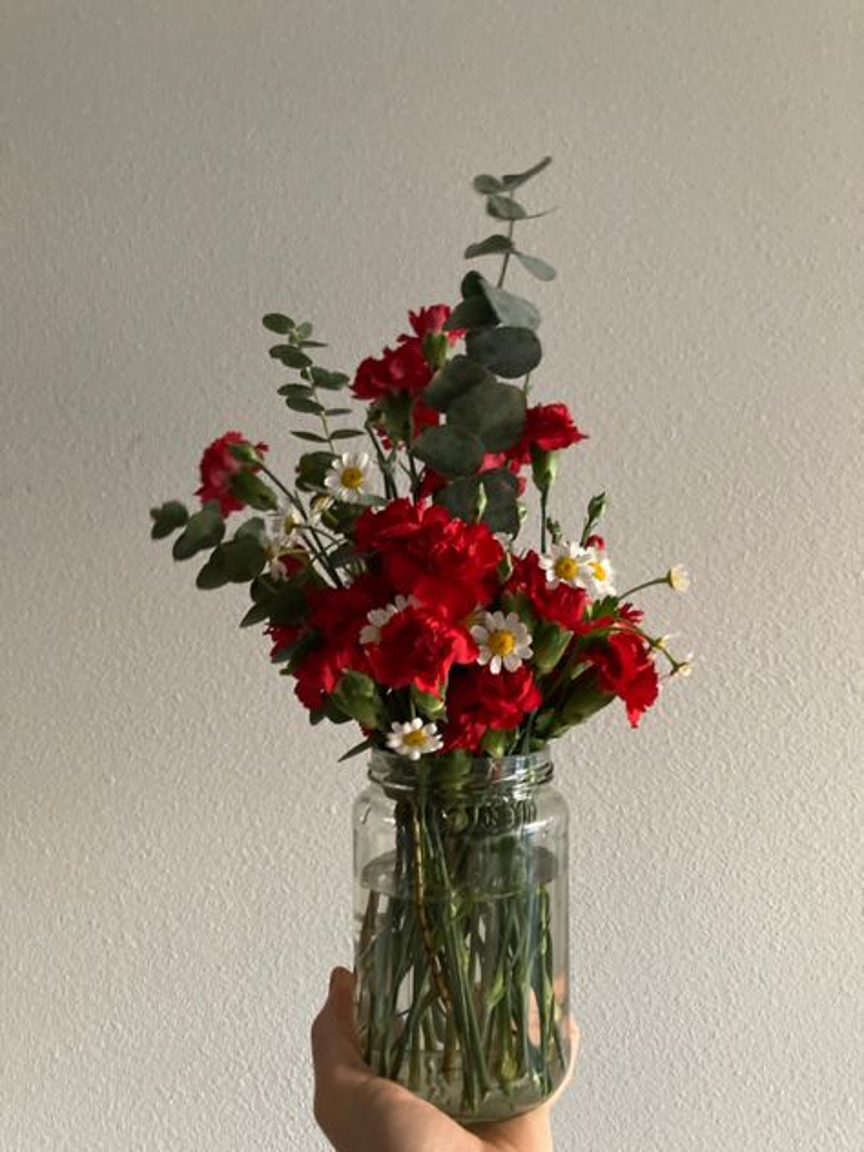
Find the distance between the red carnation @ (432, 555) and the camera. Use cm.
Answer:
74.1 centimetres
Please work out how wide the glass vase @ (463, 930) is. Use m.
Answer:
0.087 metres
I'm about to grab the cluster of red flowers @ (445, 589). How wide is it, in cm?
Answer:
19.9 centimetres
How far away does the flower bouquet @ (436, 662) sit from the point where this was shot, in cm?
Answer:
73.2 centimetres
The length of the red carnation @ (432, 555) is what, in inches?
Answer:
2.3 inches
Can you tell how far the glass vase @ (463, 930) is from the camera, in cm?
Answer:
80.0 centimetres
